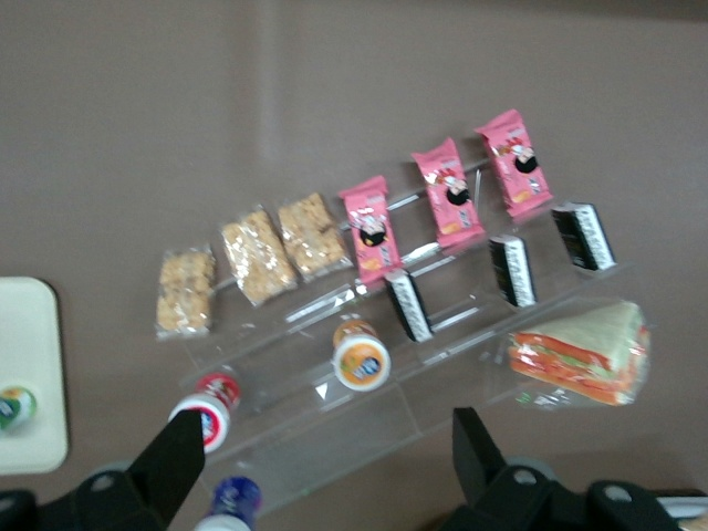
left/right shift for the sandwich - Right by 21.1 cm.
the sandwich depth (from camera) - 36.9 cm.
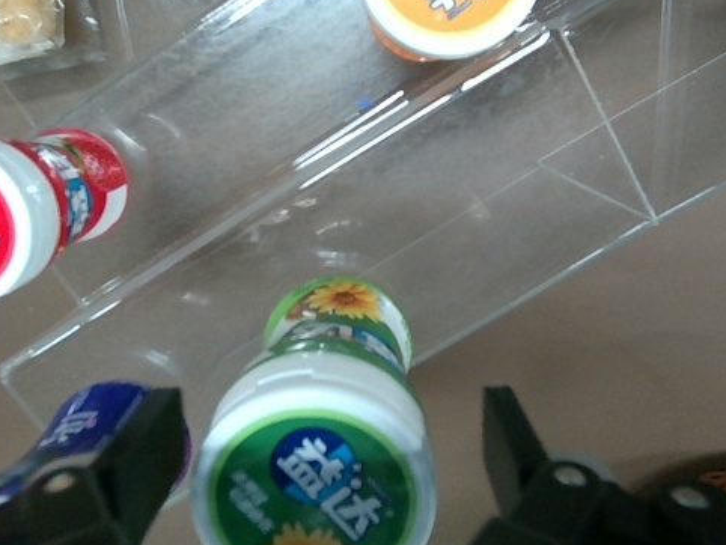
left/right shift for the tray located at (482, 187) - Right by 4.7 cm.
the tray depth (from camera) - 20.0 cm.
